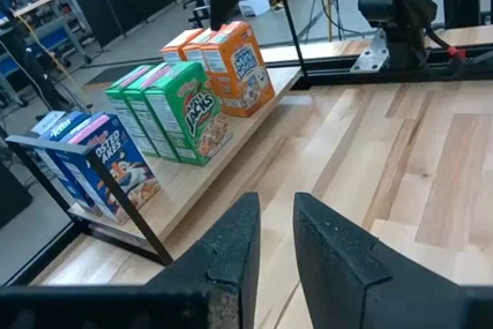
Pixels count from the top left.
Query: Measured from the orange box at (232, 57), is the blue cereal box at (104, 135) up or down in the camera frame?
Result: Down
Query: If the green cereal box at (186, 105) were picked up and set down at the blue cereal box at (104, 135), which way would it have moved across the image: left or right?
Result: Left
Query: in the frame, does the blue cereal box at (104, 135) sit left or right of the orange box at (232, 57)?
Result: Left
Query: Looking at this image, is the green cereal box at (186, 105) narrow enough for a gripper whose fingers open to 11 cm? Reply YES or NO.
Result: YES
